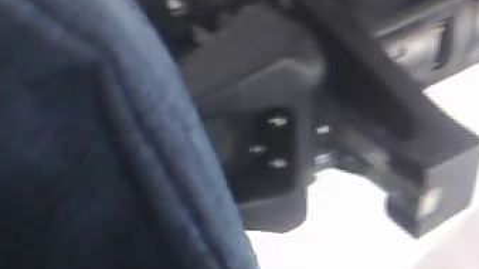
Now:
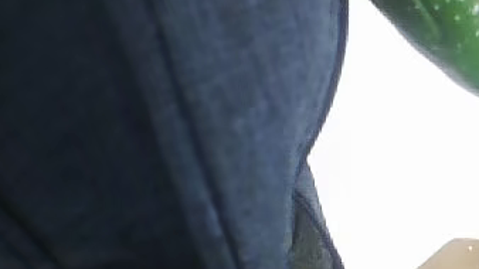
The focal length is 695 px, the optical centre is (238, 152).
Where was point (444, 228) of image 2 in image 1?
out of view
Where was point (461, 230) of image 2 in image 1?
out of view
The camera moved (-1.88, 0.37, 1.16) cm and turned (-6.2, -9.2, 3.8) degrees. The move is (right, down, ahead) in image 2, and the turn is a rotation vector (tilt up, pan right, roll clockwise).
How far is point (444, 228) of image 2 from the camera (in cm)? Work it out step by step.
In image 1: out of view, so can't triangulate
Depth by eye ≈ 45.2 cm
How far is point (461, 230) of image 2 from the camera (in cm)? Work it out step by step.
In image 1: out of view, so can't triangulate
Depth by eye ≈ 46.3 cm
